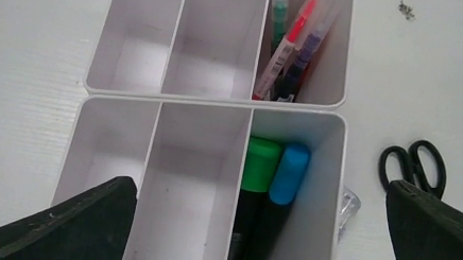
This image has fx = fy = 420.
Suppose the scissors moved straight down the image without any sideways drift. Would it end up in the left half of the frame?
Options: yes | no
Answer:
no
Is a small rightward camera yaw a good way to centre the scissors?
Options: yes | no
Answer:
yes
